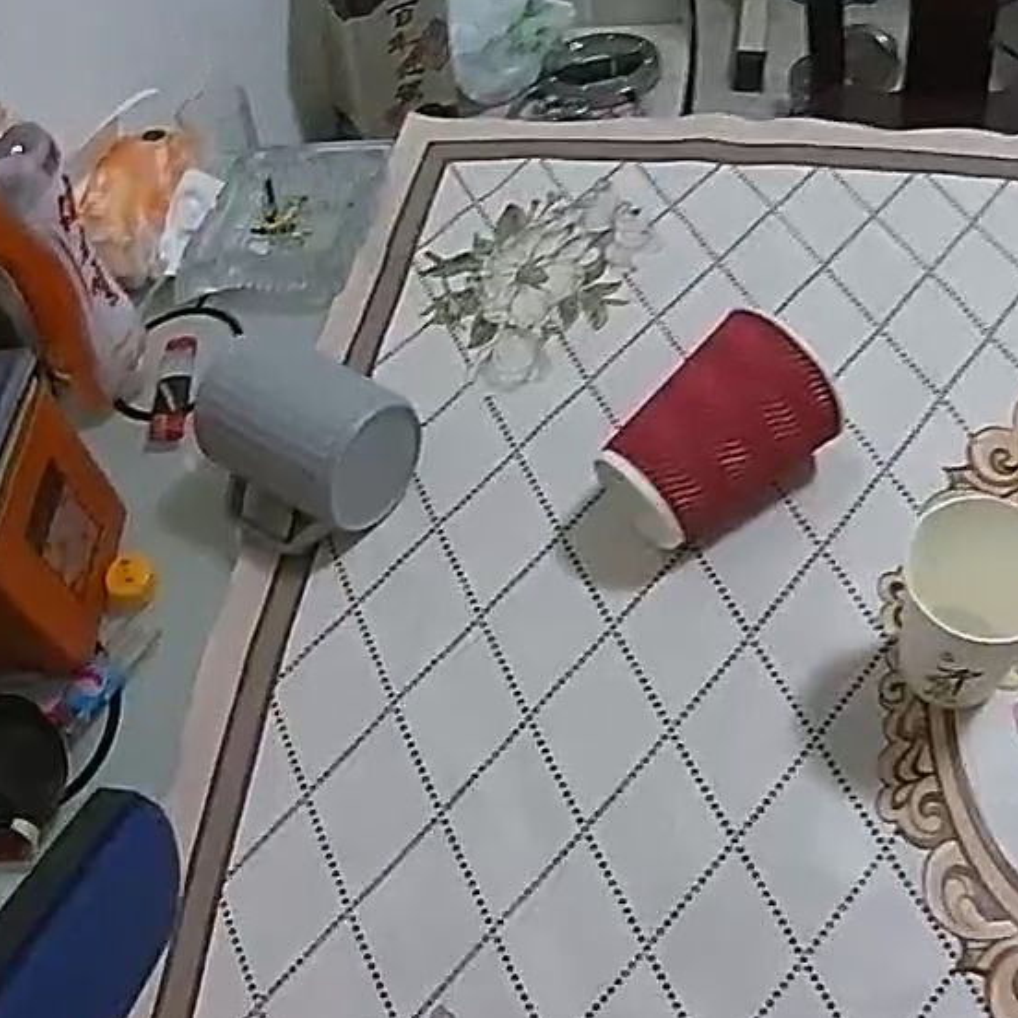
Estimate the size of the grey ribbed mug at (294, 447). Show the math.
Real size ~ 12.6 cm
Edge pixels: (196, 394), (395, 502)
Size in the image = sqrt((395 - 196)**2 + (502 - 394)**2) = 226 px
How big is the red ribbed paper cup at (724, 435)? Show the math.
Real size ~ 12.1 cm
Edge pixels: (639, 524), (805, 351)
Size in the image = sqrt((805 - 639)**2 + (524 - 351)**2) = 240 px
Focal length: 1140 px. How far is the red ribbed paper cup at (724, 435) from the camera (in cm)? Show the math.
Distance from the camera = focal length * real size / size in the image = 1140 * 12.1 / 240 = 57.5 cm
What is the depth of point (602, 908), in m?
0.48
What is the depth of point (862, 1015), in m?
0.44
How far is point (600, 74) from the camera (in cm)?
139.2
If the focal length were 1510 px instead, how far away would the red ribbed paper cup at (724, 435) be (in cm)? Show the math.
Distance from the camera = focal length * real size / size in the image = 1510 * 12.1 / 240 = 76.1 cm
